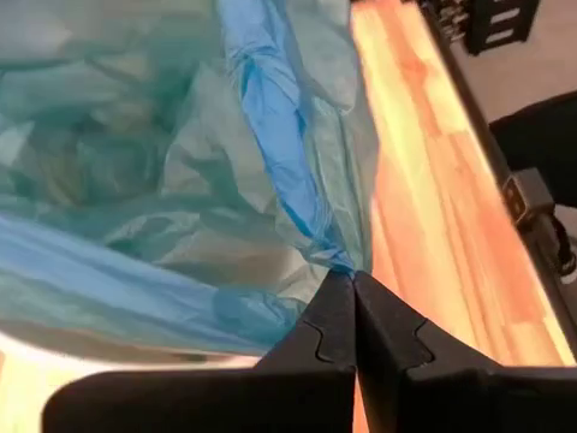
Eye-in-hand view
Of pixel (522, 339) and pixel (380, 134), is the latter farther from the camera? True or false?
True
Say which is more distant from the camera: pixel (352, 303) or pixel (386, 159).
Pixel (386, 159)
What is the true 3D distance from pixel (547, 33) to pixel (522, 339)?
About 1448 mm
